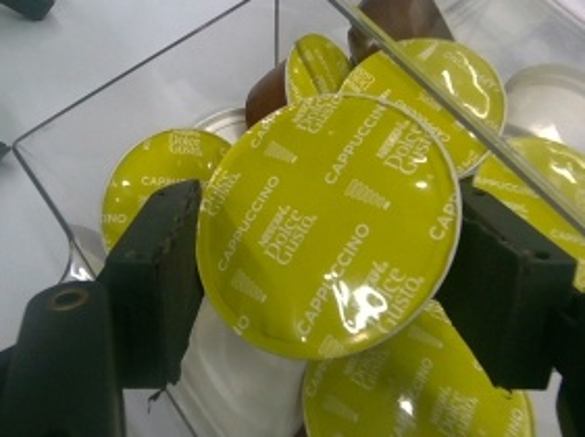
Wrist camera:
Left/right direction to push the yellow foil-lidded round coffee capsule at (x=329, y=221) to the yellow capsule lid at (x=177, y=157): left.
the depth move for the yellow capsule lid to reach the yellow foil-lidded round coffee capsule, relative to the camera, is closer
